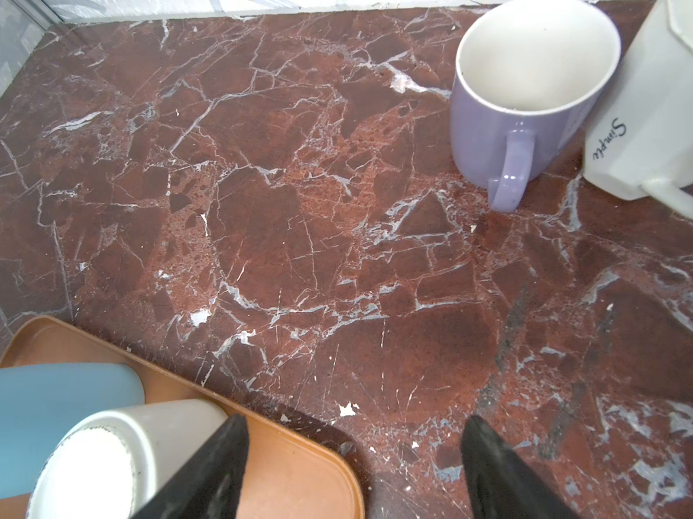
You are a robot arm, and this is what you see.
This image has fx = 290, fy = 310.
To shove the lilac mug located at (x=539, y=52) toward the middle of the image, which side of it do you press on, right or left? right
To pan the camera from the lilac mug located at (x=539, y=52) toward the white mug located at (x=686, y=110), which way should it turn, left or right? right
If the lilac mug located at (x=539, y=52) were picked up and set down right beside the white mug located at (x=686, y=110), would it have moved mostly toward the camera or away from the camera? toward the camera
